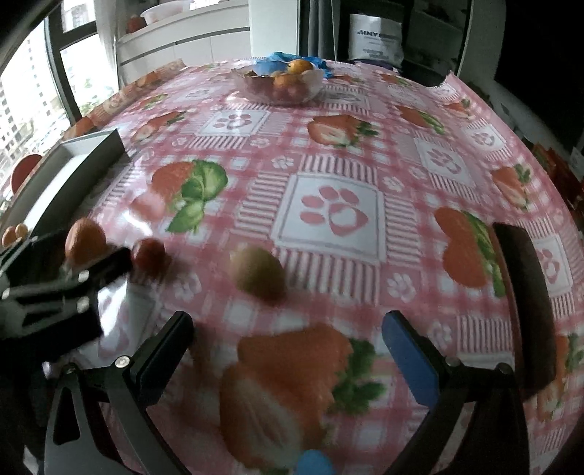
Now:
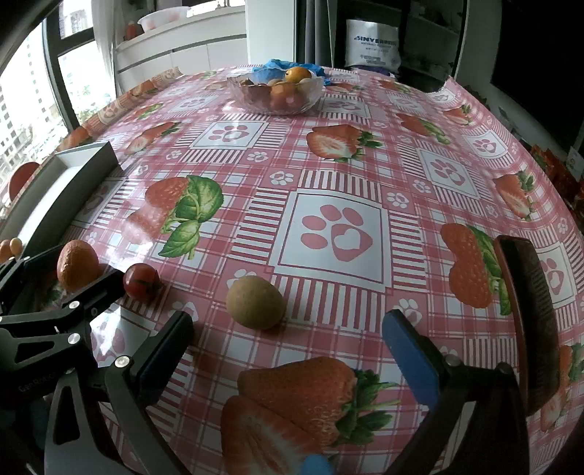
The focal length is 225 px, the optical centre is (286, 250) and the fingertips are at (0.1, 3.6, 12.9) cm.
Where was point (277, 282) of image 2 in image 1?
[277, 254]
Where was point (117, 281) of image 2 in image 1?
[125, 254]
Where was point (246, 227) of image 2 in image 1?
[249, 205]
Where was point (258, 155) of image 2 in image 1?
[260, 141]
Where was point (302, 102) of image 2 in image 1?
[303, 93]
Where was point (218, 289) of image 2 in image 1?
[221, 261]
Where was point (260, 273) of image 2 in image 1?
[261, 246]
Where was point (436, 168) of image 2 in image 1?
[433, 157]
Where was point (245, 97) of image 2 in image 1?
[249, 87]
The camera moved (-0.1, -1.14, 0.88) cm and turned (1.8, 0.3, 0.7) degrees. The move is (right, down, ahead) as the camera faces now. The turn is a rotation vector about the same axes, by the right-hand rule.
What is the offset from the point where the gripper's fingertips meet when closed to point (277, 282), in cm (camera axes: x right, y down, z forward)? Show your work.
Same point in image 1: (277, 254)
Lens distortion: small
Corrected for the turn = (277, 254) rotated by (-1.8, -0.3, -0.7) degrees = (276, 261)
Parallax in y = 261 - 282 = -21 px
Pixels from centre = 261 - 250 = 11 px
Depth = (focal length * move down - pixels from centre * move ahead) / parallax = (225 * (-1.14) - 11 * 0.88) / (-21) = (-256.5 - 9.68) / (-21) = -266.18 / (-21) = 12.7 cm
Right of the camera = (x - centre x) * depth / focal length = (277 - 286) * 12.7 / 225 = -0.5 cm
Down from the camera = (y - centre y) * depth / focal length = (282 - 250) * 12.7 / 225 = 1.8 cm
Offset = (right, down, depth) - fingertips = (-0.5, 1.8, 12.7) - (0.1, 3.6, 12.9) = (-0.6, -1.8, -0.2) cm
Between the fingers? maybe
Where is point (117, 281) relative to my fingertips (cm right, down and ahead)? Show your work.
Same point in image 1: (125, 254)
Lens distortion: too large to triangulate
Depth by eye: about 11.4 cm
Right of the camera: about -10.9 cm
Down from the camera: about 2.0 cm
Offset = (right, down, depth) - fingertips = (-10.9, 2.0, 11.4) - (0.1, 3.6, 12.9) = (-11.0, -1.6, -1.5) cm
Between the fingers? no
